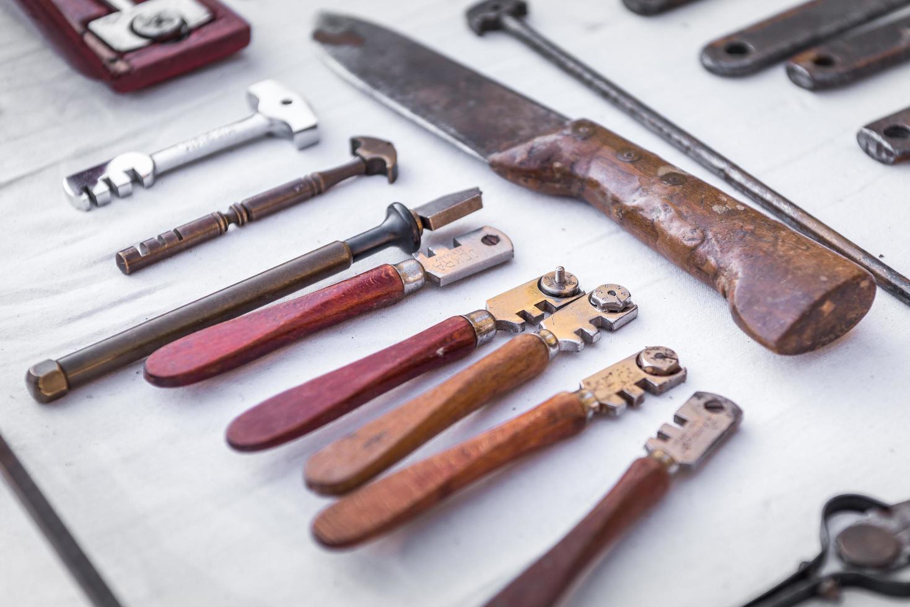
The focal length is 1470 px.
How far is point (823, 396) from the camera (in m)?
0.49
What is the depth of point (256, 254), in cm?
55.0
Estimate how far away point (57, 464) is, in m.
0.47
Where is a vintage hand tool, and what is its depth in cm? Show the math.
Location: (619, 186)
Edge pixels: (318, 23), (860, 318)
Apparent size = sqrt((860 - 318)**2 + (318 - 23)**2) = 617 px
Actual size ~ 22.5 cm
Depth = focal length * actual size / apparent size = 1470 * 22.5 / 617 = 53.6 cm
